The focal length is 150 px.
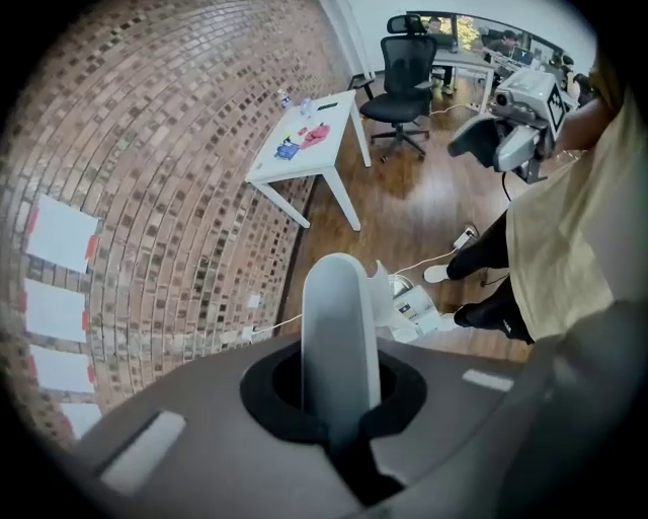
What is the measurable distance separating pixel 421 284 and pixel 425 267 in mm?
131

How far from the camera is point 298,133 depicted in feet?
2.553

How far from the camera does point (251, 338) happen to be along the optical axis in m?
1.020

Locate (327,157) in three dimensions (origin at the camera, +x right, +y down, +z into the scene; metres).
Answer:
(0.002, -0.436, 0.623)

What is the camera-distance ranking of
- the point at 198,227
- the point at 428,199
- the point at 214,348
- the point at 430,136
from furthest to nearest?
1. the point at 430,136
2. the point at 428,199
3. the point at 214,348
4. the point at 198,227

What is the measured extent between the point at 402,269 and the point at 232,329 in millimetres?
1273

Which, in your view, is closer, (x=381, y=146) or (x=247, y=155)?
(x=247, y=155)

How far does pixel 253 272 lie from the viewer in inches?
39.85

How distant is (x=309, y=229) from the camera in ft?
4.867

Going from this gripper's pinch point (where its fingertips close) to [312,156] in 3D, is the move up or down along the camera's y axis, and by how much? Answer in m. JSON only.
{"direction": "up", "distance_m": 0.523}

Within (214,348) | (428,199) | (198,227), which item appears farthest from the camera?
(428,199)

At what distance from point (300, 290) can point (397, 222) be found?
1016 millimetres

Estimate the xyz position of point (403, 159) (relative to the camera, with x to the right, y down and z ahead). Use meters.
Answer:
(0.773, -0.963, 1.316)

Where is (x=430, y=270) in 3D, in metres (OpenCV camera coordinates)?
(0.730, 0.110, 0.960)

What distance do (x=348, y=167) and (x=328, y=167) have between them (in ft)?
3.505

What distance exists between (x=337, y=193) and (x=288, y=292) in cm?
97.4

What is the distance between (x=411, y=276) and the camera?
103.2cm

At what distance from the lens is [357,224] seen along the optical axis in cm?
121.3

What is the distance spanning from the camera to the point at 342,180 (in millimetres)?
1504

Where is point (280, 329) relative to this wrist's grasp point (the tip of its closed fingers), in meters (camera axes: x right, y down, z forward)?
(-0.431, 0.639, 1.183)

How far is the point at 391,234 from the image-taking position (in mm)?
1174

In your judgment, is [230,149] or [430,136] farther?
[430,136]

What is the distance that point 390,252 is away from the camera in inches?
44.80

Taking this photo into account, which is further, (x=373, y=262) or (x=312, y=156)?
(x=373, y=262)

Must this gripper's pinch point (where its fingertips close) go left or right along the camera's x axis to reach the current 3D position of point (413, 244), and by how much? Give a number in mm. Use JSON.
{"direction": "right", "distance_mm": 656}

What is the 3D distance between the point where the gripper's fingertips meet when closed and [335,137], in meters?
0.829

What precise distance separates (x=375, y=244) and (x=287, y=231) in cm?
74.6
